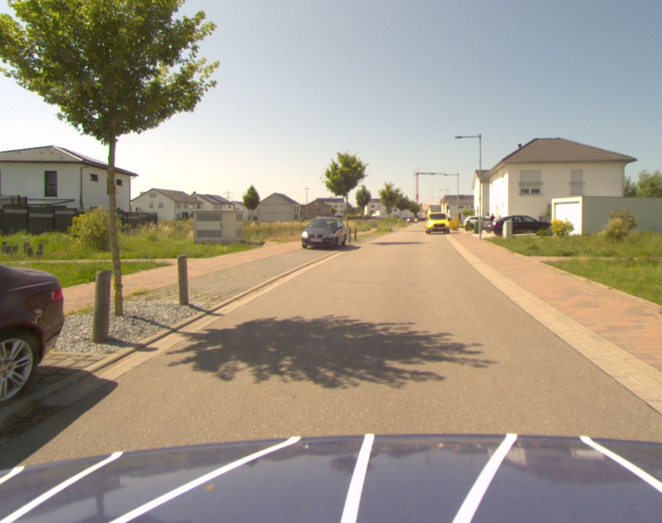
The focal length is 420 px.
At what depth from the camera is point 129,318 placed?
290 inches

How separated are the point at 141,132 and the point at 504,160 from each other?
3103 cm

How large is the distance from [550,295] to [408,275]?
408 cm

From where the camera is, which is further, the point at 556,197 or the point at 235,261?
the point at 556,197

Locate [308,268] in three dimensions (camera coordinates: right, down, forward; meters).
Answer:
(-0.67, 0.21, 13.97)

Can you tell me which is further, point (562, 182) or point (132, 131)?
point (562, 182)

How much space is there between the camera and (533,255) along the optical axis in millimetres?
14587

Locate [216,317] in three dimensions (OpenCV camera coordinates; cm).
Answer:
(-193, 95, 762)

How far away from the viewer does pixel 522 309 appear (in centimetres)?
713

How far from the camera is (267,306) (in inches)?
330

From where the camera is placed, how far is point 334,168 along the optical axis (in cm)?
2424

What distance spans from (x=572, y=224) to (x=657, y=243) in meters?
4.75

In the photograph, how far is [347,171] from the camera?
936 inches

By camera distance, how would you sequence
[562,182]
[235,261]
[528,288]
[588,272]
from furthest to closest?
1. [562,182]
2. [235,261]
3. [588,272]
4. [528,288]

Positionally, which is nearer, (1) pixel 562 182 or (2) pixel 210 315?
(2) pixel 210 315

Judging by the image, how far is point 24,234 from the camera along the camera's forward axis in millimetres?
22171

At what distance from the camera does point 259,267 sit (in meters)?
13.8

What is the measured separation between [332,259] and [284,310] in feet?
28.8

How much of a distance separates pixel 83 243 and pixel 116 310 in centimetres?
1272

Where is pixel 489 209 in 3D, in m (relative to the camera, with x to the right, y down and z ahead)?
(19.09, -6.24, 48.28)

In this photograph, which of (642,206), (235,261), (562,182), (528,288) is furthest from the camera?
(562,182)

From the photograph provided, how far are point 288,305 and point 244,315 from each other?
1.00 m

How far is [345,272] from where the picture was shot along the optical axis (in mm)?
12886
